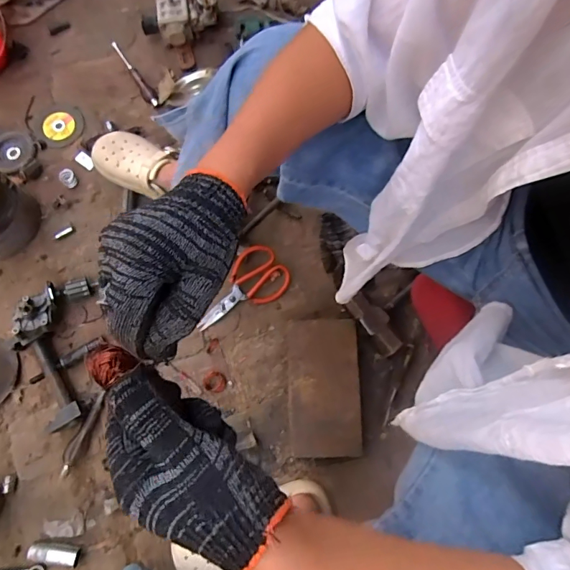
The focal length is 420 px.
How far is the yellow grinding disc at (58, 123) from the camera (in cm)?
89.3
